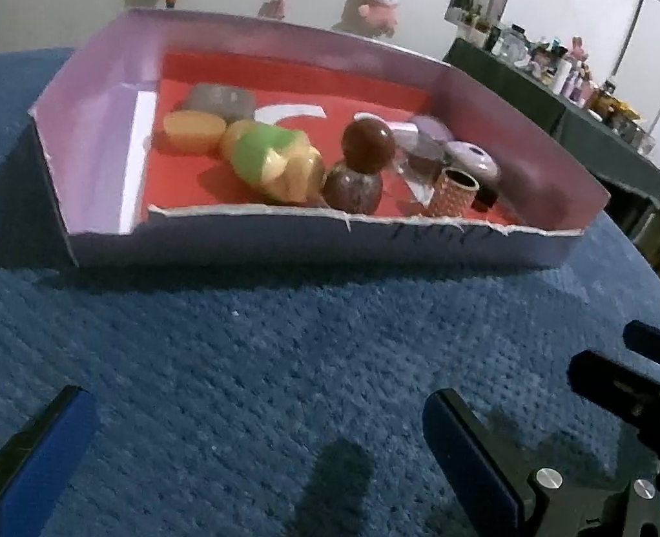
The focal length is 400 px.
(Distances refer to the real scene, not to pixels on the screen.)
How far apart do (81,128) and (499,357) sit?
0.227 metres

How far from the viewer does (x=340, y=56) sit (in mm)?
323

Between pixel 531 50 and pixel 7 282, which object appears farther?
pixel 531 50

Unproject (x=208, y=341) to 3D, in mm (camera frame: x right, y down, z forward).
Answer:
(-43, 26, 136)

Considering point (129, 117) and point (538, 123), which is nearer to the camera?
point (129, 117)

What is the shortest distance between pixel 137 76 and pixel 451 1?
161.2cm

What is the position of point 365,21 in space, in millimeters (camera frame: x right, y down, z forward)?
(168, -901, 1265)

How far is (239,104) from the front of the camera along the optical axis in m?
0.249

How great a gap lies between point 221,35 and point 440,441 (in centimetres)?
31.5

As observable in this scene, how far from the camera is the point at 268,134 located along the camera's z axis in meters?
0.186

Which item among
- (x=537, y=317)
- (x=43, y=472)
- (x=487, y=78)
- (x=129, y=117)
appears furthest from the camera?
(x=487, y=78)

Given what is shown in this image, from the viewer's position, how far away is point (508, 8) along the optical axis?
4.609 feet

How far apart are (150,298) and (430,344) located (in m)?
0.119

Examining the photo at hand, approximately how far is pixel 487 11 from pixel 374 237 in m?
1.827

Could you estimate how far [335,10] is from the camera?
128.1 cm

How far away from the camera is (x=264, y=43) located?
0.962ft

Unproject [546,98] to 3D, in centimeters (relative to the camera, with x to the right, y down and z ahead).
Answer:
(74.5, -55.3, 110.6)

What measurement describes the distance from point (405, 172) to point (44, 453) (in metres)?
0.257

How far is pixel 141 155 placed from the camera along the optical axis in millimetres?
205

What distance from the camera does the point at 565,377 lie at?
18.6 cm

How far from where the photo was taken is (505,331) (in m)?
0.195

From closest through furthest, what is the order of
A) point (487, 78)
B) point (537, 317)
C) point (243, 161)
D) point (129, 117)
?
point (243, 161)
point (537, 317)
point (129, 117)
point (487, 78)

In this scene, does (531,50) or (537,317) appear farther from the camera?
(531,50)
